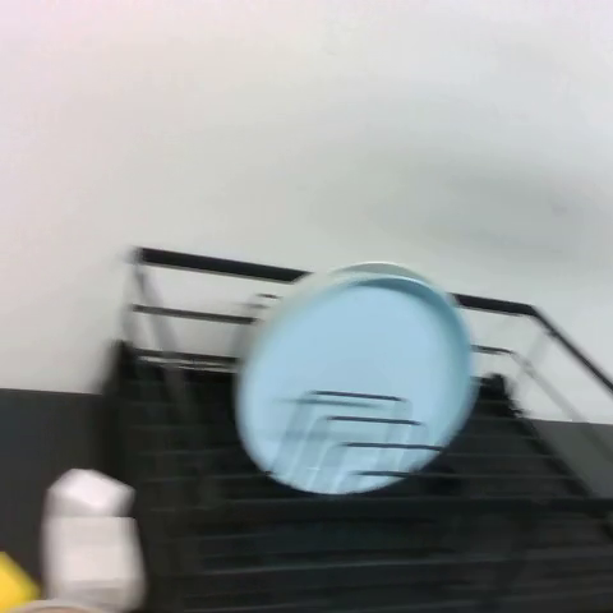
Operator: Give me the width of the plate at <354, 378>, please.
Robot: Just about 20.0 cm.
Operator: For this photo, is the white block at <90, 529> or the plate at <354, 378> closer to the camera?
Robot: The white block.
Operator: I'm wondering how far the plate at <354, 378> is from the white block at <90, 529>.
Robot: My estimate is 22.5 cm.
